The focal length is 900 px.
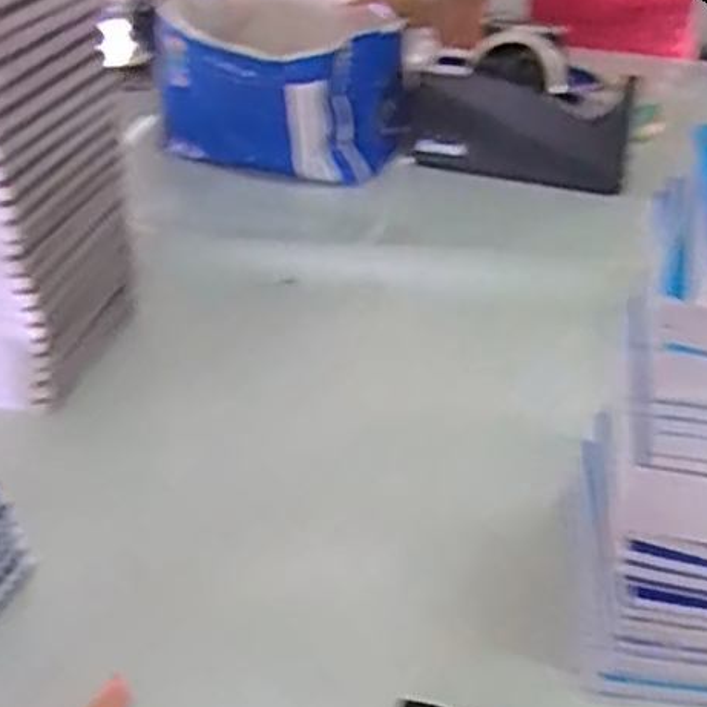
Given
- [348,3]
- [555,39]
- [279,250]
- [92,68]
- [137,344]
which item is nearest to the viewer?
[92,68]

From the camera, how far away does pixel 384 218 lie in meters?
0.72

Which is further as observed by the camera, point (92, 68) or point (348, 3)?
point (348, 3)

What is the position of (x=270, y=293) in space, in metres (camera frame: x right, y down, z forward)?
(-0.058, -0.042, 0.636)

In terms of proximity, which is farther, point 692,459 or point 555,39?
point 555,39

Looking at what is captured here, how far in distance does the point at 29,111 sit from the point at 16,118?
13 millimetres

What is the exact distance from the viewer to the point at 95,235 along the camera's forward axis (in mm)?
554

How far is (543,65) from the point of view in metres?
0.76

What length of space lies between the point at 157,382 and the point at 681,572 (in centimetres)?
33.2

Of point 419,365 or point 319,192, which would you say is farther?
point 319,192

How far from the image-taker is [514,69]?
2.518 feet

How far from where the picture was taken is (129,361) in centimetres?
57.6

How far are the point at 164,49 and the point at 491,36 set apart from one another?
270 millimetres

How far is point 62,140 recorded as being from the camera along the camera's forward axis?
49.6cm

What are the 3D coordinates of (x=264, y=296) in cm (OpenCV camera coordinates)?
(-6.2, -4.0, 63.2)

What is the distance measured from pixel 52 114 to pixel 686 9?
0.91 metres

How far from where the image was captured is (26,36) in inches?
17.51

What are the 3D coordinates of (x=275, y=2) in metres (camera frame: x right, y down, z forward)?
(-0.074, -0.332, 0.855)

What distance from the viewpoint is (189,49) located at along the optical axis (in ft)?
2.38

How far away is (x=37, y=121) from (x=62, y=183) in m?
0.04

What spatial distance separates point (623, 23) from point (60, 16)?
87.4cm

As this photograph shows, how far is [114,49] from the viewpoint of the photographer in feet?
2.97

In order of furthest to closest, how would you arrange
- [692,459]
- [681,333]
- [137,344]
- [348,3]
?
[348,3]
[137,344]
[692,459]
[681,333]
